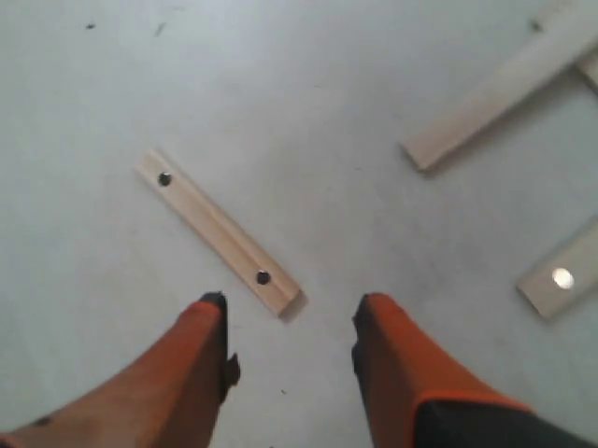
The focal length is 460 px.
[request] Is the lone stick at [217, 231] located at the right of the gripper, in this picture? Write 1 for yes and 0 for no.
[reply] 0
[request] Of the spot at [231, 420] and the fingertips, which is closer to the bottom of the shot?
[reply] the spot at [231, 420]
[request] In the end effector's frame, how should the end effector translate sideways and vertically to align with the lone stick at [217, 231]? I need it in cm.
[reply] 4.1 left, then 2.6 down
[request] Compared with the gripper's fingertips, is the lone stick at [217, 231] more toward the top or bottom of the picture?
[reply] top
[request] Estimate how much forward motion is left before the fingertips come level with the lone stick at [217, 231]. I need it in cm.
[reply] 12.1
